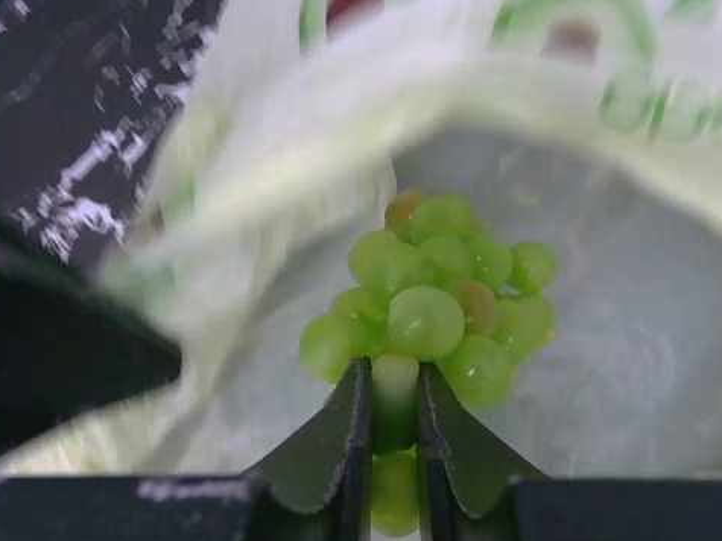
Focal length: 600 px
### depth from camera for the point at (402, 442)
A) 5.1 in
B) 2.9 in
A) 5.1 in

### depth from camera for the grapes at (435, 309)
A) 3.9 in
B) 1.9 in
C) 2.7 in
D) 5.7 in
D) 5.7 in

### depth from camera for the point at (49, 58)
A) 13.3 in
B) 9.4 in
A) 13.3 in

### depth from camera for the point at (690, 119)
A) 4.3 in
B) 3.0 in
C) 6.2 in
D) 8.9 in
C) 6.2 in

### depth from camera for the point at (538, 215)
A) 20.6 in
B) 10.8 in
B) 10.8 in

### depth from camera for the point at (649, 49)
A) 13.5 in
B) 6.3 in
B) 6.3 in

